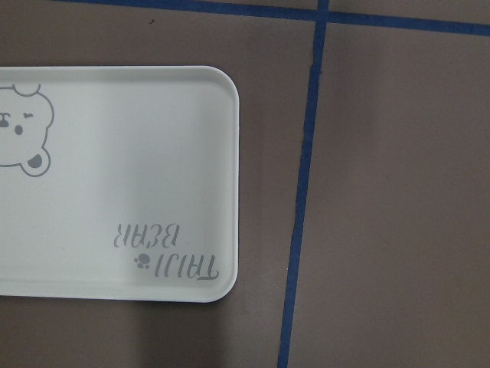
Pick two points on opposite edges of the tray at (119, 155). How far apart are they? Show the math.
True size ≈ 22.5 cm
Edges: (119, 67), (119, 298)
Size in pixels = 298 − 67 = 231 px
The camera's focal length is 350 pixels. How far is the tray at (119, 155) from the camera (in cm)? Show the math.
Depth = focal length × true size / size in pixels = 350 × 22.5 / 231 = 34.1 cm
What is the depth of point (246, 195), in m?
0.343
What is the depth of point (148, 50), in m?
0.339
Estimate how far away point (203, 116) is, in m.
0.338
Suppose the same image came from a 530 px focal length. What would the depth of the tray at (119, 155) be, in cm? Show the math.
Depth = focal length × true size / size in pixels = 530 × 22.5 / 231 = 51.6 cm
